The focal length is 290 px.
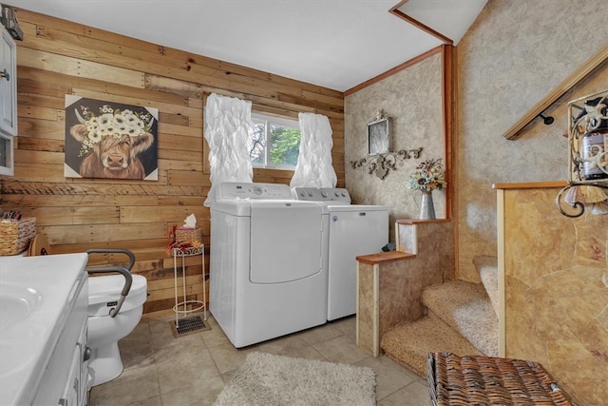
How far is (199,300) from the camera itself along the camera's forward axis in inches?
106

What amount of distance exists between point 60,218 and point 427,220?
281 centimetres

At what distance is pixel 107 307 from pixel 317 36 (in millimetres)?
2458

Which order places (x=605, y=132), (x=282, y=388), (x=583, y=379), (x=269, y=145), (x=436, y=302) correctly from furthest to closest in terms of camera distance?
(x=269, y=145)
(x=436, y=302)
(x=282, y=388)
(x=583, y=379)
(x=605, y=132)

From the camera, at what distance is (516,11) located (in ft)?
6.84

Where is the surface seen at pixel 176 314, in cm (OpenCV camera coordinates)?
(-110, 96, 251)

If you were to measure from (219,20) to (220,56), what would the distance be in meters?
0.53

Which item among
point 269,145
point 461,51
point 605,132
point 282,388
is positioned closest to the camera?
point 605,132

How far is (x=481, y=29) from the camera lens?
2314mm

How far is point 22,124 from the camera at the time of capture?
206cm

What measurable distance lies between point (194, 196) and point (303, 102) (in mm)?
1594

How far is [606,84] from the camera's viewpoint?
5.25ft

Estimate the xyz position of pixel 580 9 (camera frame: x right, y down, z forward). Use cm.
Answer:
(167, -117, 175)

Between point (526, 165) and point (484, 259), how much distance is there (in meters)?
0.72

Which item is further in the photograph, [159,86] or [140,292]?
[159,86]

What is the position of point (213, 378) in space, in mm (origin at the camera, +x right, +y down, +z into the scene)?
(-540, 1046, 1726)

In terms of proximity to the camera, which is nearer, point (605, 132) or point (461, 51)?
point (605, 132)

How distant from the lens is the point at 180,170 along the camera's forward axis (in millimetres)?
2607

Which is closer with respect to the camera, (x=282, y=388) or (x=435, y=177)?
(x=282, y=388)

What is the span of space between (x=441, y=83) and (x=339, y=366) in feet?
7.74

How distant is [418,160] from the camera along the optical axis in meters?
2.68

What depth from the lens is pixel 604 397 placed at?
988 mm

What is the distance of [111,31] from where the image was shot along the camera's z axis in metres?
2.34
